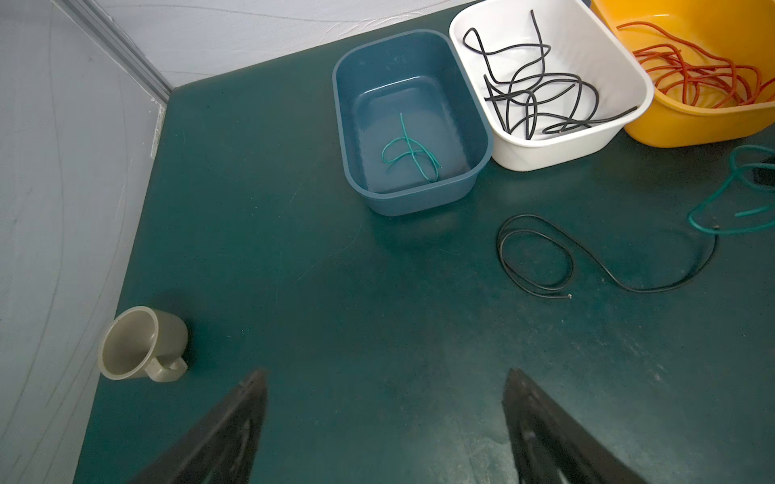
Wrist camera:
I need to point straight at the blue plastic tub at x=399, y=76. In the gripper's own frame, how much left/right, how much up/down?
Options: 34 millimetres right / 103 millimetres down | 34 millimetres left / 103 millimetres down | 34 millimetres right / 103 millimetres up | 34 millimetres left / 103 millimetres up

34 millimetres right / 103 millimetres up

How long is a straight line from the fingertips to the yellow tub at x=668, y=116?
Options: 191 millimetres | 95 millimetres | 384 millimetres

384 millimetres

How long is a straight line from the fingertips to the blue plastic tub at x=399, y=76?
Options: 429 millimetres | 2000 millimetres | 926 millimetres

429 millimetres

